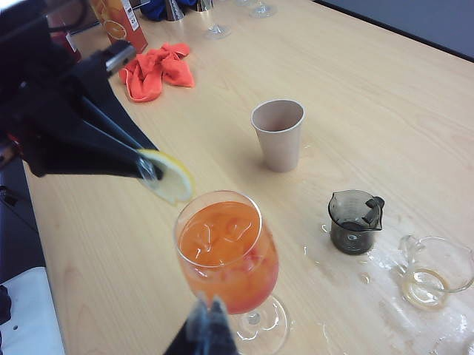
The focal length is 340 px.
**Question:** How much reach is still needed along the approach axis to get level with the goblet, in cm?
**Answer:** About 11.5 centimetres

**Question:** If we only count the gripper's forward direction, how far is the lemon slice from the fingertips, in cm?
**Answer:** About 12.3 centimetres

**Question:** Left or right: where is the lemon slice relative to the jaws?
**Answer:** Left

